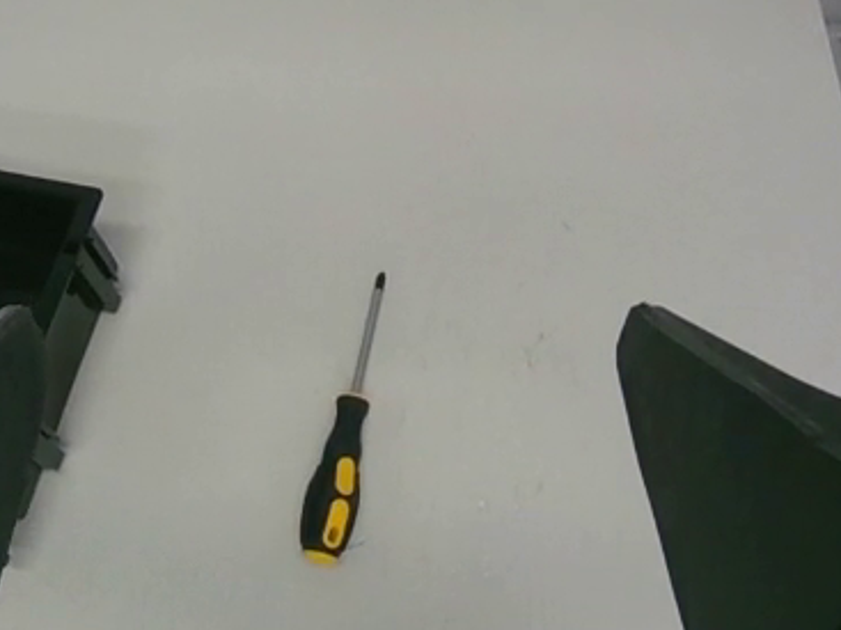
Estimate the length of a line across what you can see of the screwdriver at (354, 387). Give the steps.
True span ≈ 15.5 cm
Edge pixels: (320, 562), (377, 276)
Span in pixels = √((377 - 320)² + (562 - 276)²) = 292 px
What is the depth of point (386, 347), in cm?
53.2
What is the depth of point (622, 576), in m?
0.47
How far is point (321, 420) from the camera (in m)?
0.52
